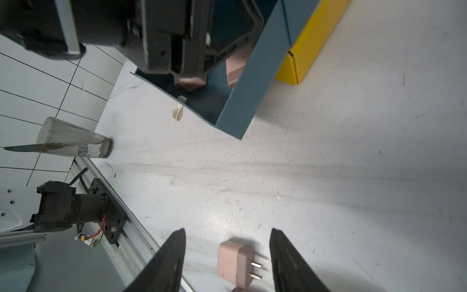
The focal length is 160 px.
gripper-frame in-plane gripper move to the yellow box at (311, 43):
11.0 centimetres to the right, then 10.5 centimetres up
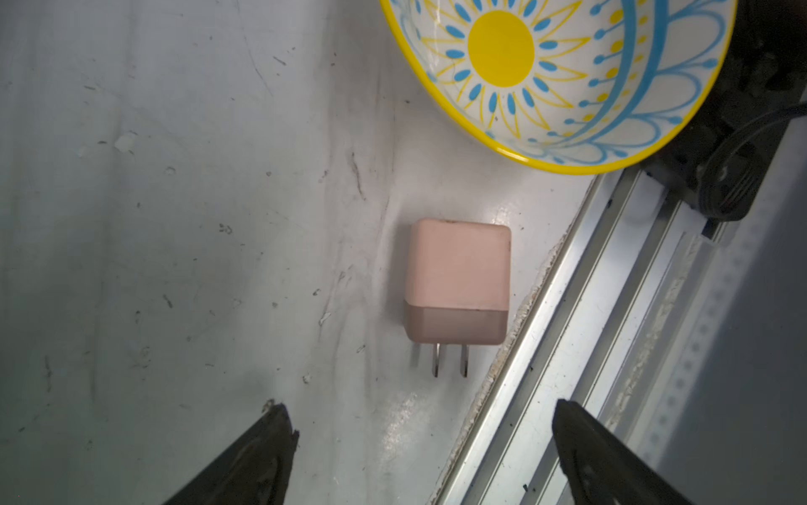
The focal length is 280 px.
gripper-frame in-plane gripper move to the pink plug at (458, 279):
1.6 centimetres to the right, then 3.3 centimetres up
